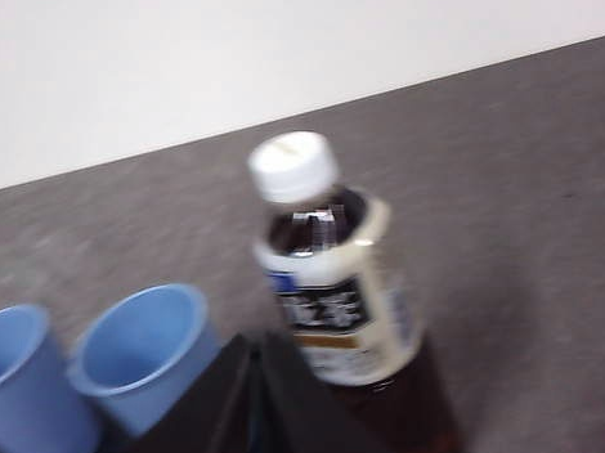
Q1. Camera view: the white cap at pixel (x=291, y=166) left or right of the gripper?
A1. Relative to the gripper, the white cap at pixel (x=291, y=166) is on the right.

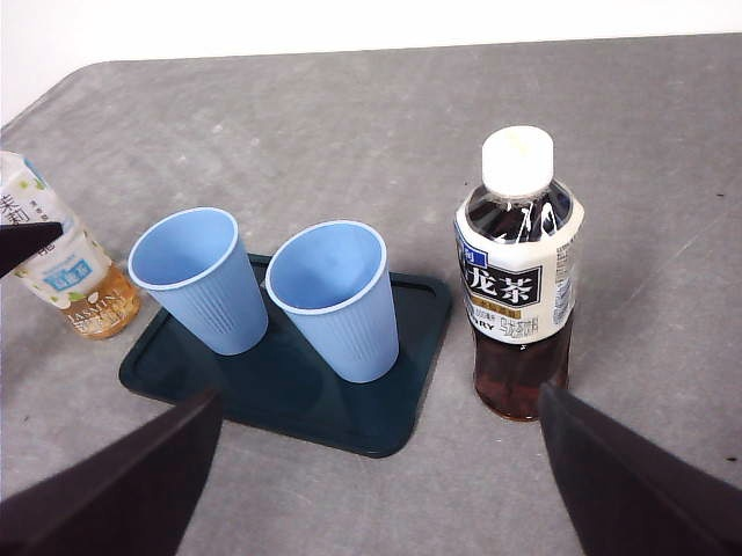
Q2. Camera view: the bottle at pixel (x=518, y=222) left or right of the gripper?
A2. Relative to the gripper, the bottle at pixel (x=518, y=222) is on the right.

